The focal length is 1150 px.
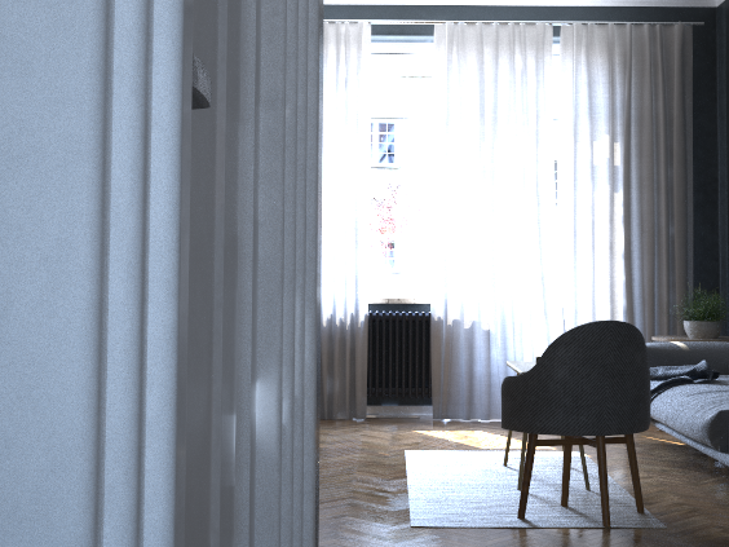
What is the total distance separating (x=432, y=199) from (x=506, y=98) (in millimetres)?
881

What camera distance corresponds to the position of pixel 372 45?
8.36m

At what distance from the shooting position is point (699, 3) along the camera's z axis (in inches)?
319

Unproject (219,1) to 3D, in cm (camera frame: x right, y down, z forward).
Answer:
(-16, -30, 124)

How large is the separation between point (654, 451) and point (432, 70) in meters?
3.33

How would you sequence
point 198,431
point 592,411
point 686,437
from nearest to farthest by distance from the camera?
point 198,431 < point 592,411 < point 686,437

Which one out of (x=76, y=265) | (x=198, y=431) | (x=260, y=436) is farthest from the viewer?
(x=260, y=436)

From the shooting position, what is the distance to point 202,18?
44.7 inches

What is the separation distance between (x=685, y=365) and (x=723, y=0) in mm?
2825

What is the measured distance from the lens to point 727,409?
503cm

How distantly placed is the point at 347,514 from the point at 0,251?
4.44 meters

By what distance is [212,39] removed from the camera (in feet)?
3.94

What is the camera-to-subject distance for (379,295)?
26.7 feet

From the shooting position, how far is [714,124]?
26.6 feet

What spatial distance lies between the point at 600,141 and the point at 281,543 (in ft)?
22.5

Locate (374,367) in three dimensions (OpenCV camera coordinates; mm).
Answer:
(71, 664, 8161)

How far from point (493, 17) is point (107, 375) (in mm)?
7970

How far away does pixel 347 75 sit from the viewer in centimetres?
796

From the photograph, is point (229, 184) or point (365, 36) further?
point (365, 36)

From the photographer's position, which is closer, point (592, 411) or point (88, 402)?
point (88, 402)

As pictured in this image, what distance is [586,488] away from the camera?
17.4 feet

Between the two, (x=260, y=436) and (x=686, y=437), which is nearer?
(x=260, y=436)

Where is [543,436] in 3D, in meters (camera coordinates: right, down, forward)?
(1.11, 1.01, 7.15)
